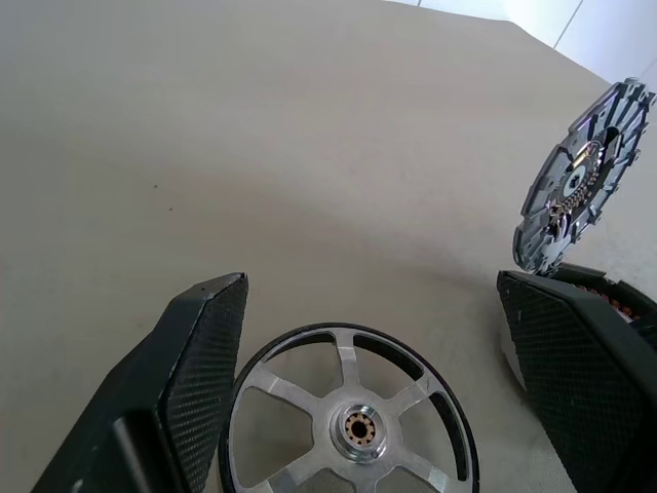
Out of the spot at (474, 202) and the spot at (528, 227), closest to the camera is the spot at (528, 227).
Of the two, the spot at (277, 140) and the spot at (453, 281), the farther is the spot at (277, 140).
Comparing how far the spot at (392, 121) and the spot at (546, 216) are from the camera, the nearer is the spot at (546, 216).
From the spot at (546, 216) to the spot at (474, 202) it is 111 millimeters.
distance from the spot at (453, 281) to the spot at (404, 428) is roughly 90 millimeters
